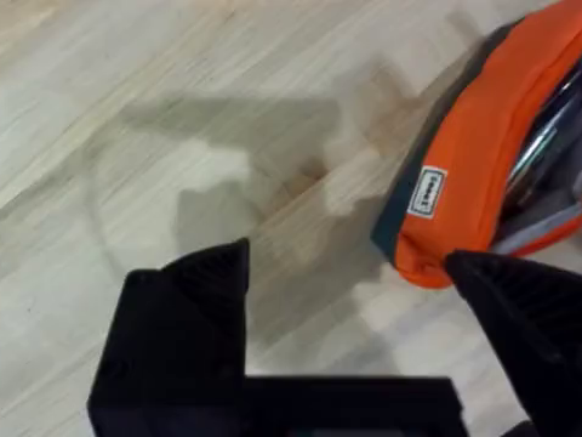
which farther the silver-grey pen at pixel (536, 145) or the surface at (503, 282) ... the silver-grey pen at pixel (536, 145)
the surface at (39, 338) depth ... 356 millimeters
the surface at (370, 81) → the surface at (92, 79) length ... 220 millimeters
the silver-grey pen at pixel (536, 145) / the surface at (39, 338) distance ... 426 millimeters
the surface at (195, 28) distance from the surface at (406, 43) ... 167 millimeters
